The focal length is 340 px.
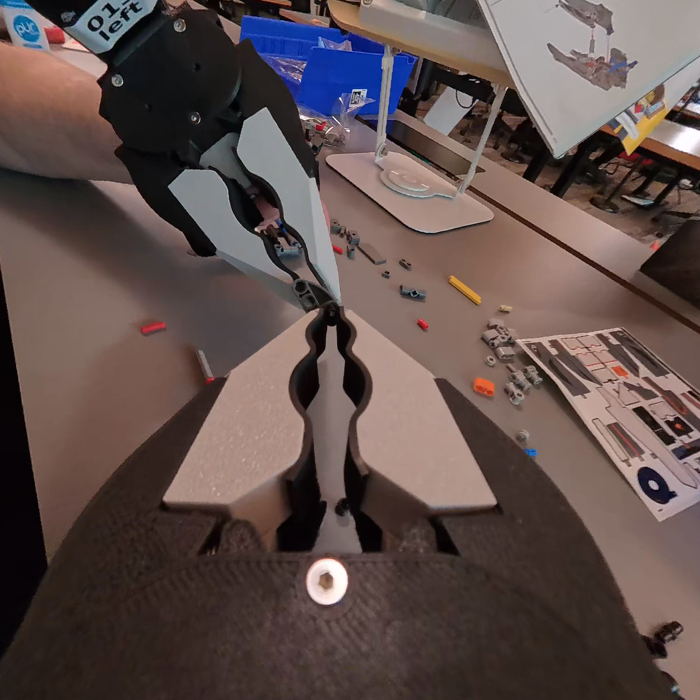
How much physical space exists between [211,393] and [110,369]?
17.0 cm

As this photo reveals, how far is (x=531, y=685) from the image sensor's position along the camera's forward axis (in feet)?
0.140

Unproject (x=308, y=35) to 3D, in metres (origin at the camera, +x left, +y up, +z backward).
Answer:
(0.092, 0.671, -0.714)

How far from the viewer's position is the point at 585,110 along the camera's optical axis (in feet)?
1.047

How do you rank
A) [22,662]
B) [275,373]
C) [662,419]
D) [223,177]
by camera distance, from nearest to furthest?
1. [22,662]
2. [275,373]
3. [223,177]
4. [662,419]

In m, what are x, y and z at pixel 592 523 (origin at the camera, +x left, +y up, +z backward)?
(-0.146, -0.105, -0.221)

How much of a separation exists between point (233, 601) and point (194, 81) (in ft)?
0.686

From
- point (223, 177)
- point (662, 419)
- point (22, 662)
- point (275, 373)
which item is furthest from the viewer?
point (662, 419)

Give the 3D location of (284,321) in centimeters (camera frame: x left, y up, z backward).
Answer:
(5.4, 2.4, -27.4)

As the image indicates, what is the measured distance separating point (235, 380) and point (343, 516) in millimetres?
129

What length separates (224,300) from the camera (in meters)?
0.273

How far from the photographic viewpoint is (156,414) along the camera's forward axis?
7.81 inches

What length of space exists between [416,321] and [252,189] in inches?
6.86

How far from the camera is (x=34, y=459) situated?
0.167 m

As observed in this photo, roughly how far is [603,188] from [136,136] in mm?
4289

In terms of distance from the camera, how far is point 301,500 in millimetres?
74

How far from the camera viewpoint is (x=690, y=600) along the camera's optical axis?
8.02 inches

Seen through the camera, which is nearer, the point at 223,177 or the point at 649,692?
the point at 649,692

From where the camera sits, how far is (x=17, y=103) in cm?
25.8

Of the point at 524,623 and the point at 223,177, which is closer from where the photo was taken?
the point at 524,623

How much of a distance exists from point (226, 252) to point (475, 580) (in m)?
0.170

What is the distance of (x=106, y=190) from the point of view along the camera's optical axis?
336 millimetres
